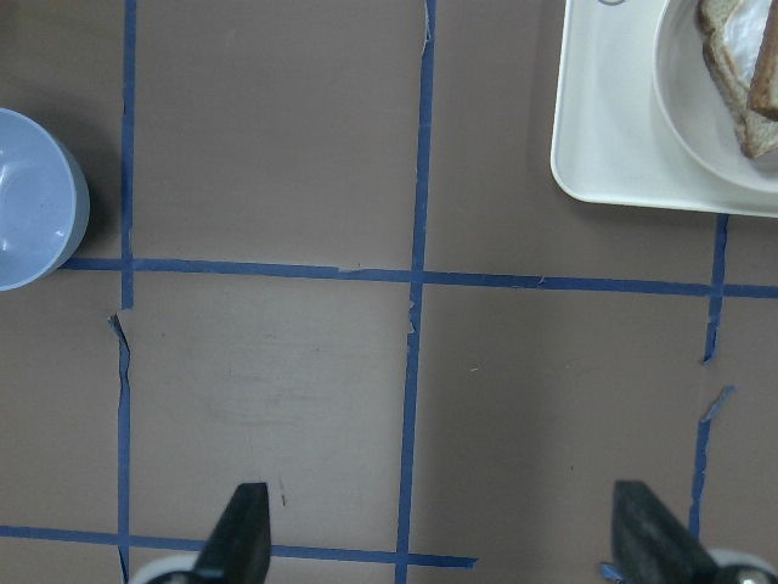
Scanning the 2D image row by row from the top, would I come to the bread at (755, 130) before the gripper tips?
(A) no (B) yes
(B) yes
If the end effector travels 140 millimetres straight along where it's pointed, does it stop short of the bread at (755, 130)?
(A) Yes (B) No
(A) Yes
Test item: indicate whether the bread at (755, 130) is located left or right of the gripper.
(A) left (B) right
(B) right
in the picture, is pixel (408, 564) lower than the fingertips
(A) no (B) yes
(B) yes
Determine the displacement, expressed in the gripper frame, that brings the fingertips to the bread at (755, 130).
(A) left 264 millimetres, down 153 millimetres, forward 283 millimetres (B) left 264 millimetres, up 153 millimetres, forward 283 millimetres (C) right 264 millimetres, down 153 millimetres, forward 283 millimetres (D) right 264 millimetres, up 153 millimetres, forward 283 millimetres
(D) right 264 millimetres, up 153 millimetres, forward 283 millimetres
